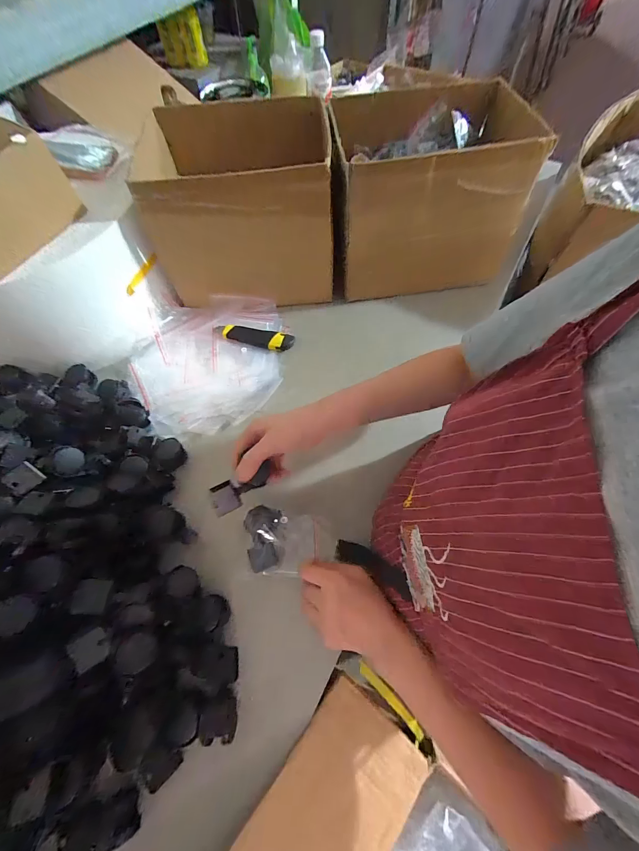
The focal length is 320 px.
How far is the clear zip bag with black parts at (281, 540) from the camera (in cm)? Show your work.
Edge pixels: (243, 526), (318, 526)
Actual size ~ 10.4 cm
Size in the image = 318 - 243 = 75 px
Depth = focal length * actual size / size in the image = 320 * 10.4 / 75 = 44.4 cm
